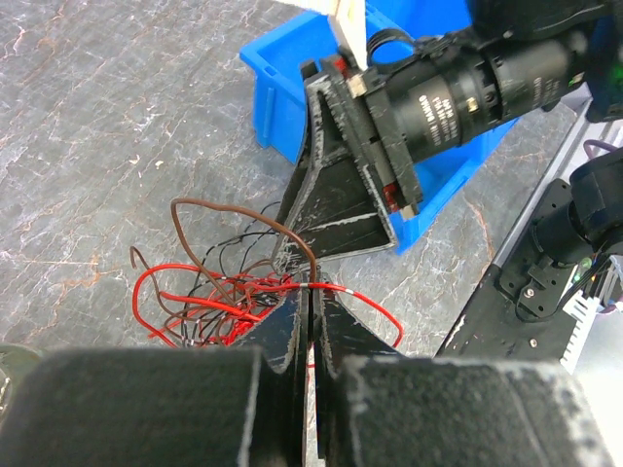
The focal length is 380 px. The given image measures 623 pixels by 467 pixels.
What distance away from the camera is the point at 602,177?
35.5cm

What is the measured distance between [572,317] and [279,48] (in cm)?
43.3

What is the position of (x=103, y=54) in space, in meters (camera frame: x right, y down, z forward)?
(-0.257, -0.216, 0.453)

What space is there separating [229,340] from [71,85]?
47.1cm

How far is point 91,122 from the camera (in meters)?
0.414

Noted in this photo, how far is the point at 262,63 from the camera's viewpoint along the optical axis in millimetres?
346

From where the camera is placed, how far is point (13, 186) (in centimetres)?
36.9

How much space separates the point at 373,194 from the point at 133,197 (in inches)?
11.18

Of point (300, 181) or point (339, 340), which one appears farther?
point (300, 181)

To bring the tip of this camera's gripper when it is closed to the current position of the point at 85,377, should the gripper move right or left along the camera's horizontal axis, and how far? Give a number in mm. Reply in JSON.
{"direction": "left", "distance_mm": 17}

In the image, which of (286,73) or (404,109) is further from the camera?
(286,73)

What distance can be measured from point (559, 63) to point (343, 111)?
11.4 cm

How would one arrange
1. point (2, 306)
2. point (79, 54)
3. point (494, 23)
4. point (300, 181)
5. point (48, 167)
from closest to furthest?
point (494, 23) → point (300, 181) → point (2, 306) → point (48, 167) → point (79, 54)

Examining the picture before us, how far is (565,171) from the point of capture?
1.726ft

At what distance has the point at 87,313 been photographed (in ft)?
1.102

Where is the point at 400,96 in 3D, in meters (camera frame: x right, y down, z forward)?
(0.043, -0.072, 0.199)

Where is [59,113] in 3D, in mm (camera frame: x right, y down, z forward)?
(-280, -132, 410)

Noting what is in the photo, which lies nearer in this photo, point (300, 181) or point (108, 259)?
point (300, 181)

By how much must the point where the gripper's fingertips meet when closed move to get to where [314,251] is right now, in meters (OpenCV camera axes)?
(0.001, -0.009, 0.084)

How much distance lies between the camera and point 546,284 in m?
0.425

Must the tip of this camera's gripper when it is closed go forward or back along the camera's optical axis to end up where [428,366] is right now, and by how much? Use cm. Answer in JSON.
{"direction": "back", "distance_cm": 11.5}

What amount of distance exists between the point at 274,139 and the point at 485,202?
271mm

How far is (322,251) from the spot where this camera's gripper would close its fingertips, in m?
0.084

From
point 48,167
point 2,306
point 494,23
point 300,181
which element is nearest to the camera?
point 494,23

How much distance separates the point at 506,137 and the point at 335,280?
336 mm

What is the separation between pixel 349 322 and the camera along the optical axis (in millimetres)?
97

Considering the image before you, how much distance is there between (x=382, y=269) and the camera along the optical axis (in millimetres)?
411
